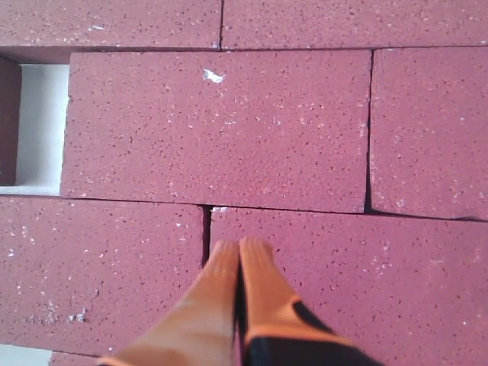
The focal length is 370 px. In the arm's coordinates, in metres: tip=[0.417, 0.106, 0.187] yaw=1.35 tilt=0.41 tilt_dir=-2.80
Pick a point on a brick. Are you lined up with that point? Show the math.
Brick: pixel (429, 150)
Where the gripper would land: (286, 208)
Gap right in the picture: about 0.097 m
Gap up in the picture: about 0.043 m
Picture right, in the arm's axes = (cos(yaw), sin(yaw)) = (cos(1.35), sin(1.35)) = (0.219, 0.976)
Picture up, in the arm's axes = (-sin(yaw), cos(yaw)) = (-0.976, 0.219)
Move = gap right * picture right + gap up * picture up = 0.097 * (0.219, 0.976) + 0.043 * (-0.976, 0.219) = (-0.021, 0.104) m
Goal = tip + move = (0.417, 0.106) + (-0.021, 0.104) = (0.396, 0.210) m
Distance to move = sqrt((-0.021)^2 + 0.104^2) = 0.106 m
Lined up (within 0.02 m)? 0.106 >= 0.02, so no
